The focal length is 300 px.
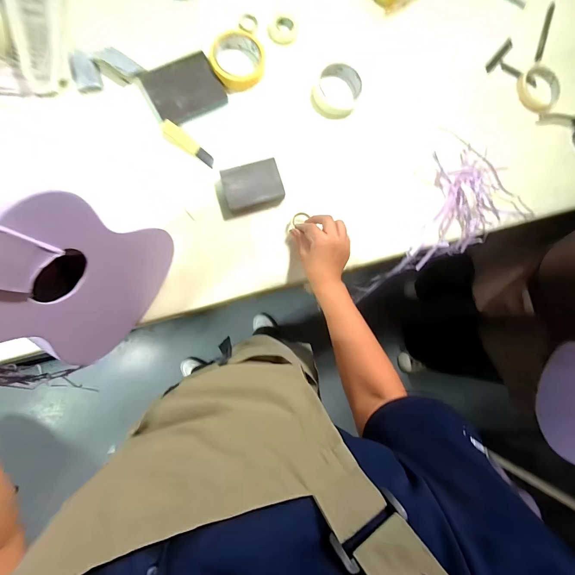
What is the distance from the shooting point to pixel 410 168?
57.2cm

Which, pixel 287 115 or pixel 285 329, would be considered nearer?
pixel 287 115

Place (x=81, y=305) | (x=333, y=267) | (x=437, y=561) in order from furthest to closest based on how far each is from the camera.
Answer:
(x=333, y=267)
(x=81, y=305)
(x=437, y=561)

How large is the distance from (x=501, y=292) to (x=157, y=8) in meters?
0.977

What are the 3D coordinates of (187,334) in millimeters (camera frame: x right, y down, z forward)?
(-425, 199, 1259)

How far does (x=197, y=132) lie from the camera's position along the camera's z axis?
0.501 m

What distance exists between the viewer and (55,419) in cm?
112.1

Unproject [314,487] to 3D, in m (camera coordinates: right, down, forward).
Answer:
(0.015, 0.110, 0.163)

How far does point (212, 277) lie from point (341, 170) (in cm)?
32.8

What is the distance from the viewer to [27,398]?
3.432ft

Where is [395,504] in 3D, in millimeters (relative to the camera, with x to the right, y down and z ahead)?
(56, 113, 154)

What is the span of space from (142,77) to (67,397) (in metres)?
1.166

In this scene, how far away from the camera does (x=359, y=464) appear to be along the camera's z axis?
172 millimetres

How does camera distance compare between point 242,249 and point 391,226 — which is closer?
point 242,249

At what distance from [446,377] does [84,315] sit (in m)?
1.192

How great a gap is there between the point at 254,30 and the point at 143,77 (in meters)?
0.223

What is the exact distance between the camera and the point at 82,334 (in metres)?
0.350

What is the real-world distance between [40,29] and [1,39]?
2.41 inches

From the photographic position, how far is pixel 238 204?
485 mm

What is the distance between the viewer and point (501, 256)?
0.743 meters

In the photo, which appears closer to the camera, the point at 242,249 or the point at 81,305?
the point at 81,305

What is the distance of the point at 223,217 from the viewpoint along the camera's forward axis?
0.504 metres

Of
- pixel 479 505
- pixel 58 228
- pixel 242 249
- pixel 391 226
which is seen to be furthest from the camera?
pixel 391 226
